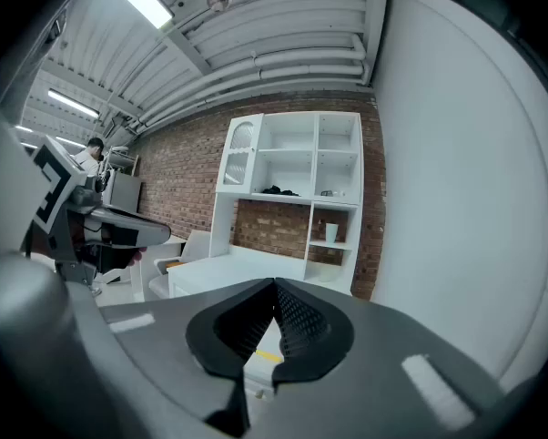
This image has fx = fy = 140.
In this image, the depth of the spot at (334, 107) is roughly 107.6 centimeters.
In this image, the depth of the spot at (324, 102) is roughly 110.6 centimeters.
In this image, the depth of the spot at (207, 219) is roughly 141.0 centimeters.
In this image, the depth of the spot at (377, 270) is roughly 94.2 centimeters.
In this image, the depth of the spot at (207, 216) is roughly 141.1 centimeters.
In this image, the depth of the spot at (193, 180) is roughly 149.9 centimeters.
The depth of the spot at (380, 250) is 94.2 centimeters.
